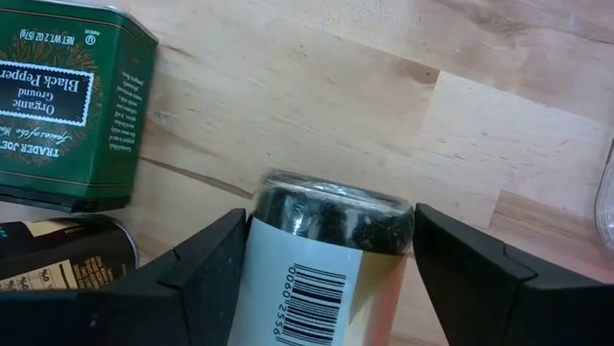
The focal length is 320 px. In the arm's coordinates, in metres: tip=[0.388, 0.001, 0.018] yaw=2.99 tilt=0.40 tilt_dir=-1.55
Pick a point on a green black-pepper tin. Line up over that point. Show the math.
Green black-pepper tin: at (67, 107)
Going straight down, the gripper lands at: (335, 225)
Offset right in the image ≈ -0.099 m
Offset up in the image ≈ 0.044 m
Image right, in the arm's axes = (cos(yaw), sin(yaw)) = (cos(2.99), sin(2.99)) = (-0.989, 0.151)
Image up, in the arm's axes = (-sin(yaw), cos(yaw)) = (-0.151, -0.989)
Move = offset right × image right + offset up × image up = -0.099 × (-0.989, 0.151) + 0.044 × (-0.151, -0.989) = (0.091, -0.058) m
New position = tip + move = (0.388, 0.001) + (0.091, -0.058) = (0.479, -0.057) m
Length of the move = √(0.091² + (-0.058)²) = 0.108 m
Lined up already (within 0.02 m)? 0.108 ≥ 0.02, so no
